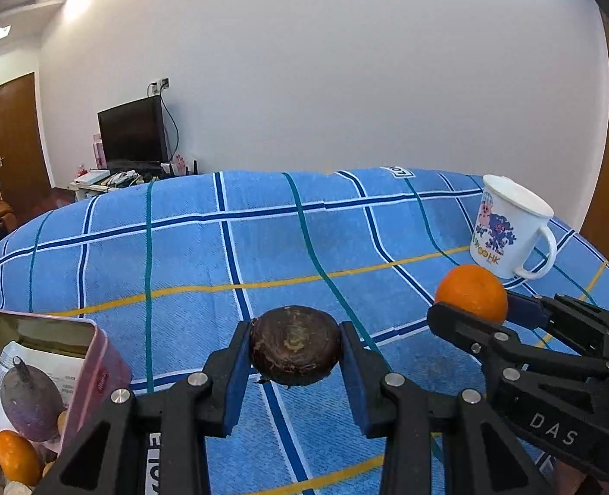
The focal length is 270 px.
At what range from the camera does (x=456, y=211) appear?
316 millimetres

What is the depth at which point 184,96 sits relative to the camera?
1290mm

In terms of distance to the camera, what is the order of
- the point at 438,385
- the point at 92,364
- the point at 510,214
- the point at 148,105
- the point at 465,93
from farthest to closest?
the point at 148,105 > the point at 465,93 > the point at 510,214 > the point at 438,385 > the point at 92,364

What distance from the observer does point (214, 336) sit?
0.563 ft

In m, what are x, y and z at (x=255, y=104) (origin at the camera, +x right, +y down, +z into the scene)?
(-0.241, -0.736, 1.204)

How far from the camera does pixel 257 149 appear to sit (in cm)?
133.1

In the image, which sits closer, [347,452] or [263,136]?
[347,452]

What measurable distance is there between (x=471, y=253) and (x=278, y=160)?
3.907 ft

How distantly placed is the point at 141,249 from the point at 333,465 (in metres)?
0.236

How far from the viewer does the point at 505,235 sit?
223 mm

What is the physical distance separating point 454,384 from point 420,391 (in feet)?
0.367

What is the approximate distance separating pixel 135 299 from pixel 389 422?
0.211 meters

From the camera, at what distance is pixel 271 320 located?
107mm

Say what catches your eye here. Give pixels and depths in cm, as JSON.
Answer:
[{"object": "dark brown round fruit", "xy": [295, 345], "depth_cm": 9.8}, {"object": "mug", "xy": [506, 230], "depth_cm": 22.1}, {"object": "blue checked cloth", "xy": [204, 261], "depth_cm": 22.9}, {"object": "open pink tin", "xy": [94, 378], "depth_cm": 9.6}]

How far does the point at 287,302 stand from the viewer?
0.207 metres

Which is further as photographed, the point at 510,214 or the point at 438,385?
the point at 510,214

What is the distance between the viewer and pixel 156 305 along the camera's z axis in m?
0.188

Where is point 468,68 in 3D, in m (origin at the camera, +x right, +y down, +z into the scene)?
(0.696, -0.761, 0.765)
